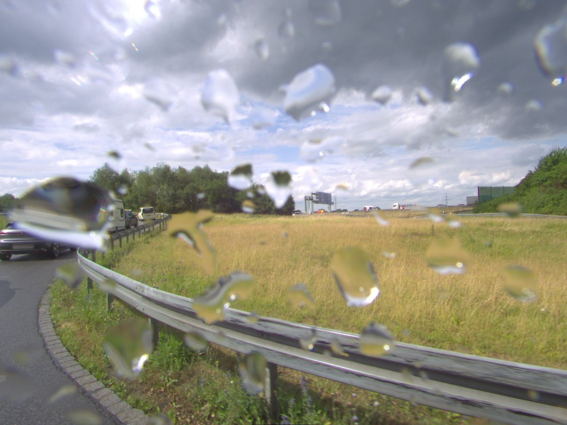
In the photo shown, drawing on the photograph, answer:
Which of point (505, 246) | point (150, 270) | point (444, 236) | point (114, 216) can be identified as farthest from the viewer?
point (114, 216)

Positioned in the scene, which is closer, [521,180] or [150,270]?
[150,270]

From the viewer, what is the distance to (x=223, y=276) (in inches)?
366

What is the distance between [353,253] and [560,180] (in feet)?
183

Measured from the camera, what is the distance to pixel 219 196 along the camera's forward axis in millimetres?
76808

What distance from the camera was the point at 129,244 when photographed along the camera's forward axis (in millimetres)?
15968

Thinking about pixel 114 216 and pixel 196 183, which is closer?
pixel 114 216

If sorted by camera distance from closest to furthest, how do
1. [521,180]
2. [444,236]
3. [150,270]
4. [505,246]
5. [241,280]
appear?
[241,280] < [150,270] < [505,246] < [444,236] < [521,180]

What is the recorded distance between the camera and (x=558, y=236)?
2285cm

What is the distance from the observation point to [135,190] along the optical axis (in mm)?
76938

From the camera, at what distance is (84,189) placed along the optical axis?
3110 inches

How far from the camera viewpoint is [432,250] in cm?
1828

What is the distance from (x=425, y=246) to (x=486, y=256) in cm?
331

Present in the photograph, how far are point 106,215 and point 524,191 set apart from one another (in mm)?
75760

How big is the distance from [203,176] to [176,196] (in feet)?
25.9

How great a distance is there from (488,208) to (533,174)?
12.1 m

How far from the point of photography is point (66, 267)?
9754 millimetres

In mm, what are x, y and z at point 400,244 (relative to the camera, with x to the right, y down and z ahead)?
(6609, 1752, 19624)

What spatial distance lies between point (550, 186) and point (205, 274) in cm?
6708

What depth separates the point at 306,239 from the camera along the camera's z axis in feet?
69.0

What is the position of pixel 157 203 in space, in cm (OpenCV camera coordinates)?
(-2734, -183, 7534)

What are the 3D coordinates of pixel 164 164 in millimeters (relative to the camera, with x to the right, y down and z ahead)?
(-27424, -10679, 80152)

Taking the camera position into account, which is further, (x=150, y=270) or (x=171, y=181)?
(x=171, y=181)
